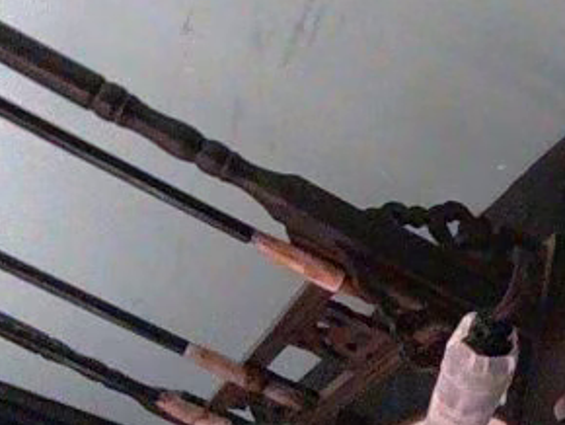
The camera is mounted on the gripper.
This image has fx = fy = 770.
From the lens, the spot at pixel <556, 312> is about 29.7 centimetres away.
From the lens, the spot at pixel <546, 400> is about 27.5 centimetres away.
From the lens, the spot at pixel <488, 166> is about 47.0 centimetres away.
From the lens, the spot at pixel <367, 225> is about 28.6 centimetres away.
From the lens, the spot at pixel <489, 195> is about 49.0 centimetres away.
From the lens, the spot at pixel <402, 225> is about 29.9 centimetres away.
